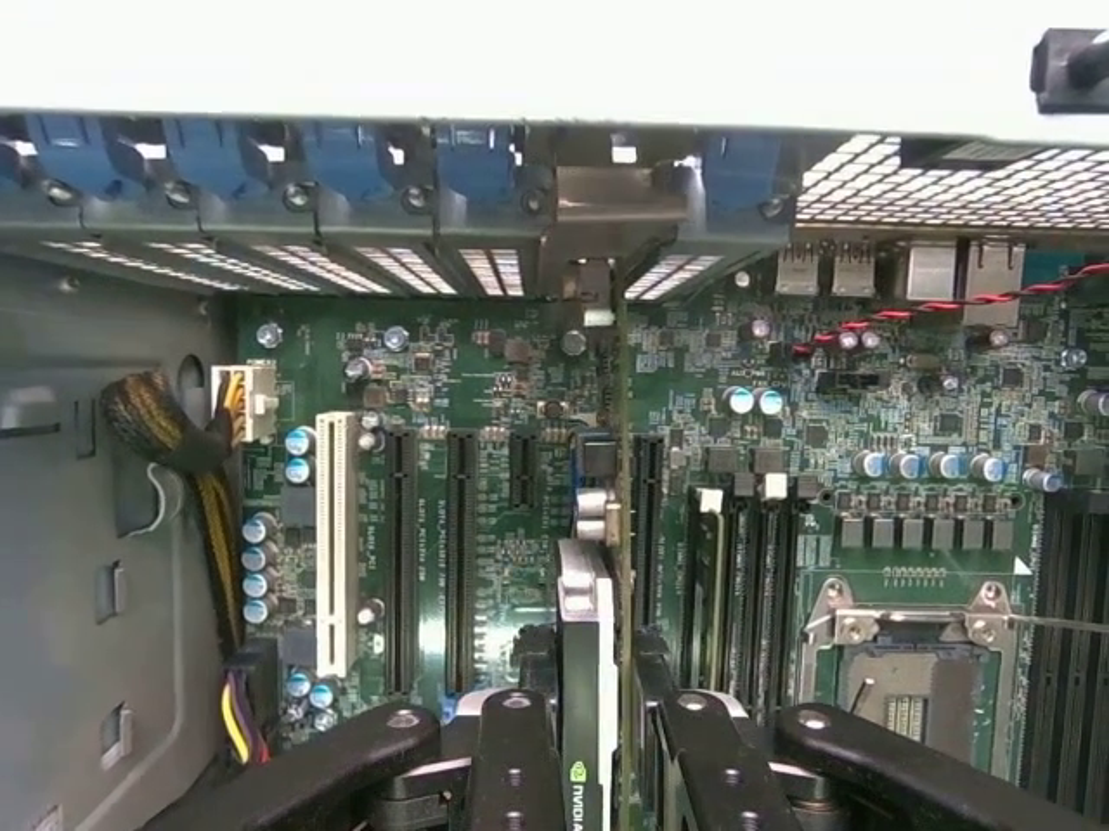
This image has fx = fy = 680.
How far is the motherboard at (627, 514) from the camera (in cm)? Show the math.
Physical span: about 27.6 cm
Opposite edges: (242, 495), (1042, 535)
Apparent span = sqrt((1042 - 242)^2 + (535 - 495)^2) = 801 px
Distance from the camera = focal length * physical span / apparent span = 680 * 27.6 / 801 = 23.4 cm
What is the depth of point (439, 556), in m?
0.231
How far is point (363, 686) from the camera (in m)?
0.233
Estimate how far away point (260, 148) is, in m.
0.110
